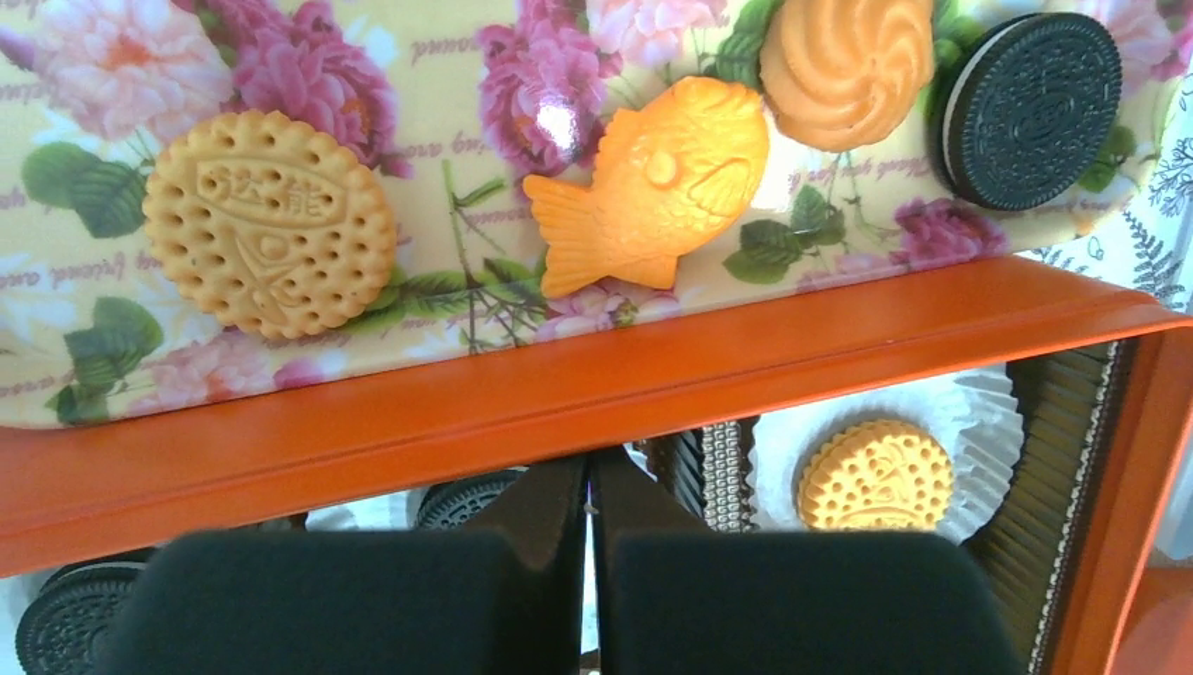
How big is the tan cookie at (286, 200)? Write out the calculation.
Real span ≈ 4.7 cm
Edge pixels: (204, 311), (333, 139)
Apparent span = √((333 - 204)² + (311 - 139)²) = 215 px
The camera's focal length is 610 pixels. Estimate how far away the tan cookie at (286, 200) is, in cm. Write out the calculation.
Distance = focal length · real span / apparent span = 610 · 4.7 / 215 = 13.3 cm
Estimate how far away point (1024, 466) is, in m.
0.174
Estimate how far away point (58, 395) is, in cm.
13.5
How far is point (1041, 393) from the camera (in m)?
0.163
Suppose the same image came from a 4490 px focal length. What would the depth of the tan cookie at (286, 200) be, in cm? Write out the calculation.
Distance = focal length · real span / apparent span = 4490 · 4.7 / 215 = 98.2 cm
